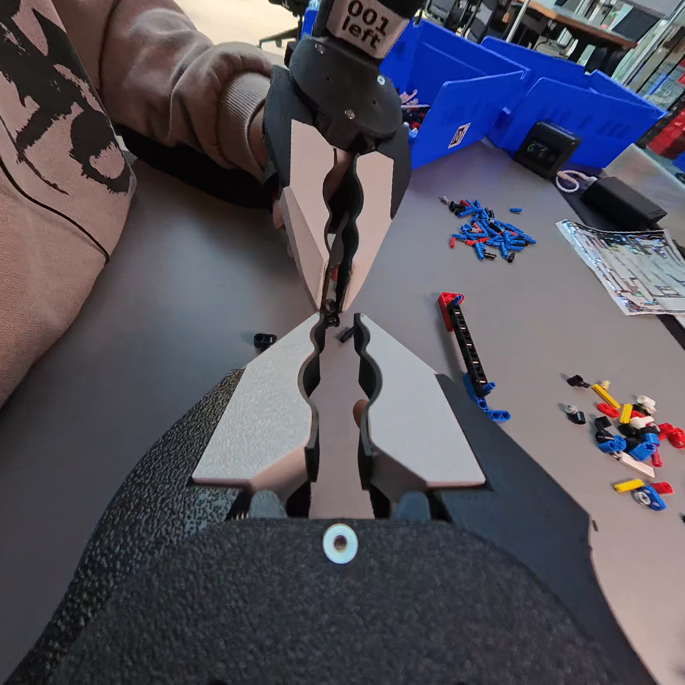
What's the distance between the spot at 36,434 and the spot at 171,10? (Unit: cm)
It comes to 35.1 centimeters.
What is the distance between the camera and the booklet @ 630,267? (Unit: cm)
Approximately 37.7 centimeters.
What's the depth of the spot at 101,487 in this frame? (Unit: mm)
Its depth is about 142 millimeters.
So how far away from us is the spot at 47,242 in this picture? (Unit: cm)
Close to 16.4 centimeters.
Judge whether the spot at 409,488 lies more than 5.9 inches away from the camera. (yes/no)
No.
